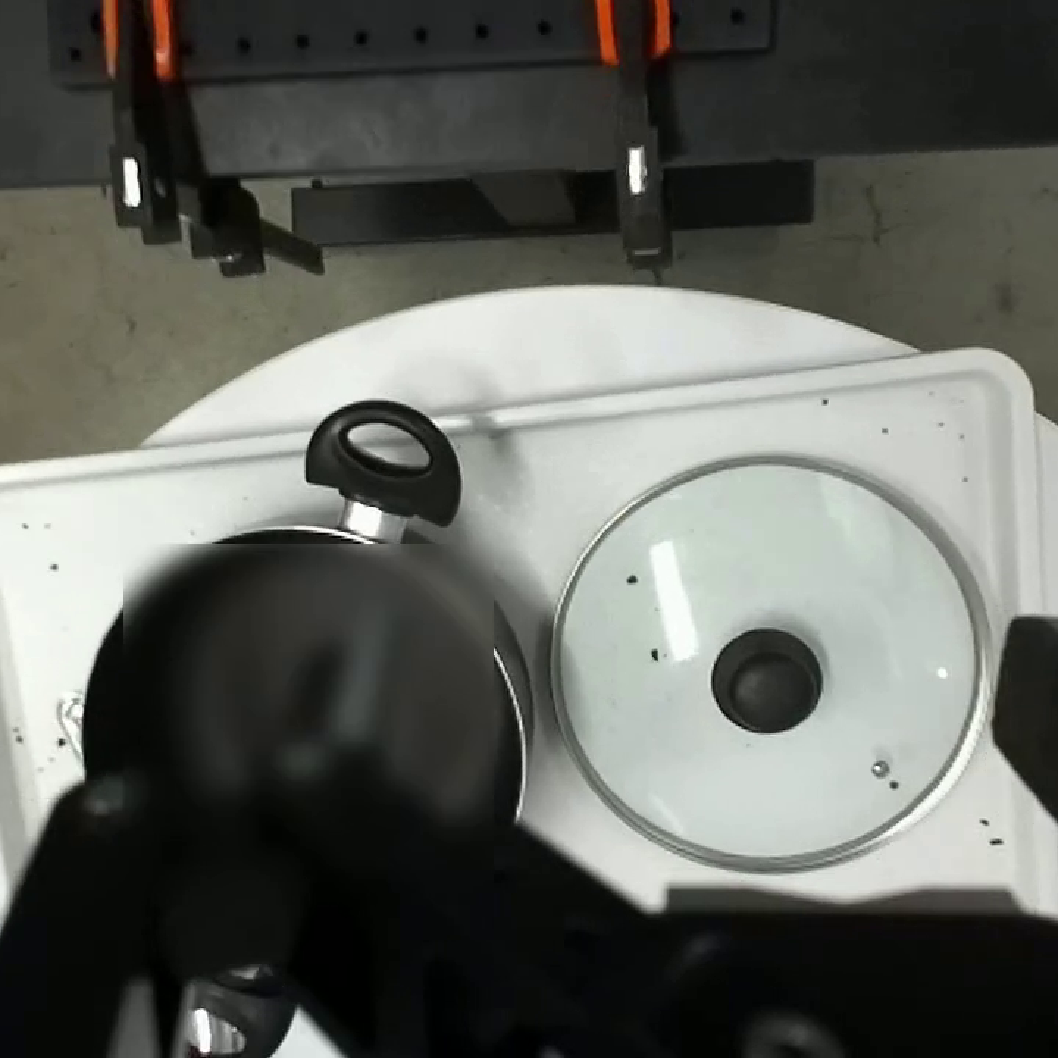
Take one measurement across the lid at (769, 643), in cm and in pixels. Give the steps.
Physical span ≈ 24.9 cm
Opposite edges: (769, 460), (769, 869)
Span in pixels = 869 − 460 = 409 px
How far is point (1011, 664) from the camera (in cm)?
15.7
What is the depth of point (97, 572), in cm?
68.6
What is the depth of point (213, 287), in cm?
146.4
